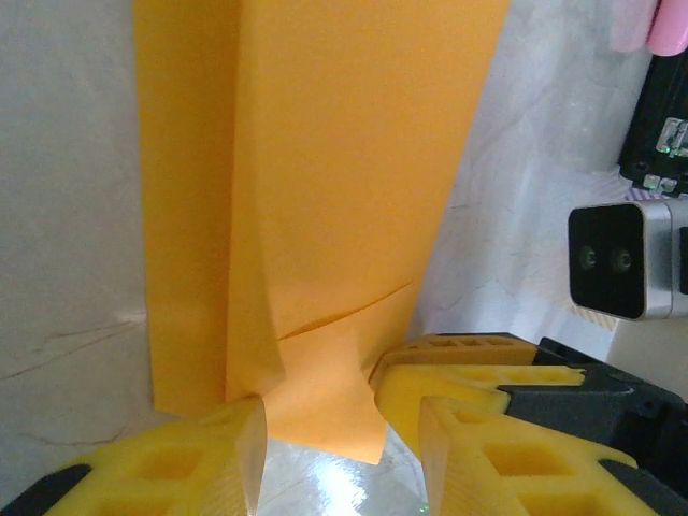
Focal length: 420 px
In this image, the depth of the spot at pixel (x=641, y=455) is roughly 12.8 cm.
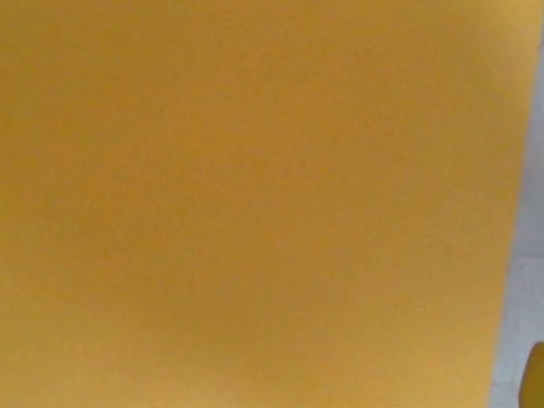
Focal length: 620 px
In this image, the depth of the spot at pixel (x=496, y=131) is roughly 23.3 cm.
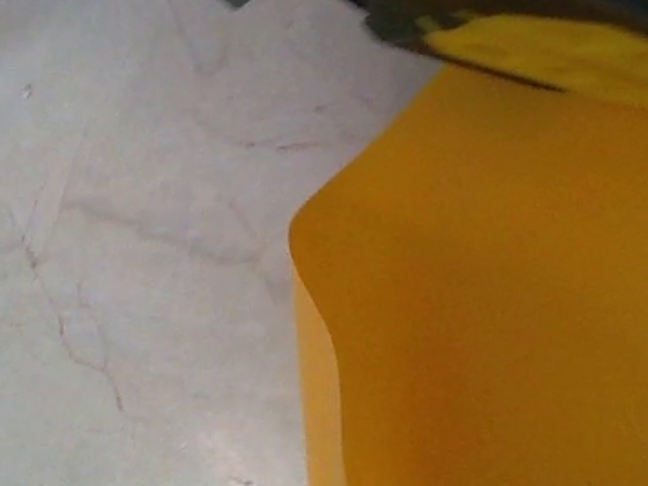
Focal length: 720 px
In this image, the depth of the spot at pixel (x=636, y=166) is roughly 12.5 cm.
